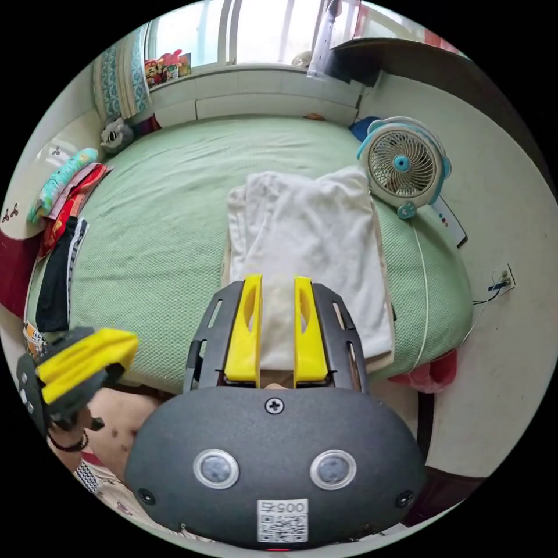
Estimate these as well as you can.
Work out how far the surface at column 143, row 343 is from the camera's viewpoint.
Approximately 24.7 cm
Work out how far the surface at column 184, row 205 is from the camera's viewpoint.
Approximately 38.3 cm
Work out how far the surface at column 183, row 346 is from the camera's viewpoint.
Approximately 25.5 cm
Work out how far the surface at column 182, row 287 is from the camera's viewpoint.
Approximately 29.6 cm
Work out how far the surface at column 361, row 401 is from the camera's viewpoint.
Approximately 4.4 cm
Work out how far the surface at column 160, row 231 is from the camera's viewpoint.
Approximately 34.6 cm
